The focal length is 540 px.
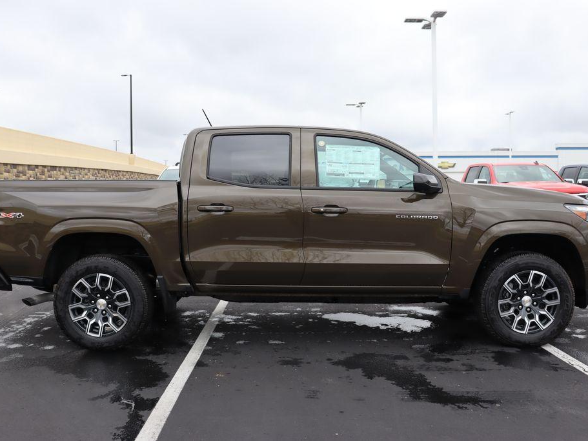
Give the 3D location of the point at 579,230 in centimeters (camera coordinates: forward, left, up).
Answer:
(465, -243, -9)

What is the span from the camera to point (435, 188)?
4574 millimetres

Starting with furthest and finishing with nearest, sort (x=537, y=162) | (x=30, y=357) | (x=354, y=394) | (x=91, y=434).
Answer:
(x=537, y=162), (x=30, y=357), (x=354, y=394), (x=91, y=434)

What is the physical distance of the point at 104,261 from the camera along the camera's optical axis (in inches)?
182

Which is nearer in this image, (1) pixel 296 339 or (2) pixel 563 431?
(2) pixel 563 431

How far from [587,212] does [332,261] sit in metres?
2.27

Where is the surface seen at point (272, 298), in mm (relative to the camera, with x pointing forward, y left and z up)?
(4773, 193, -685)

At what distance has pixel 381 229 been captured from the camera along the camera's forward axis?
180 inches

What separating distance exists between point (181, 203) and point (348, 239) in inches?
56.6

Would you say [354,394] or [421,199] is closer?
[354,394]

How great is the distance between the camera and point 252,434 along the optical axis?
3165 mm

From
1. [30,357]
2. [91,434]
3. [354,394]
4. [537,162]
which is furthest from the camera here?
[537,162]

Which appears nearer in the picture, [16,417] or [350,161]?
[16,417]

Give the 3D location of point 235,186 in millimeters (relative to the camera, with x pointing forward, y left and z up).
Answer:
(4631, 495, 286)

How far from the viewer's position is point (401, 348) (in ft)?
15.6

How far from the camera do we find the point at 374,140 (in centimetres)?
480

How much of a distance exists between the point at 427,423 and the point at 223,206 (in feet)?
7.57

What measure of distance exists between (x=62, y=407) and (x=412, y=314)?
375cm

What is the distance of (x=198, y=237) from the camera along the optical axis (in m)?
4.56

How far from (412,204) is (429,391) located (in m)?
1.55

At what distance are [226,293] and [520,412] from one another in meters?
2.47

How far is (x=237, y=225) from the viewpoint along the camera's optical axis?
14.9 ft

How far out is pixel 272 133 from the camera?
15.8 feet
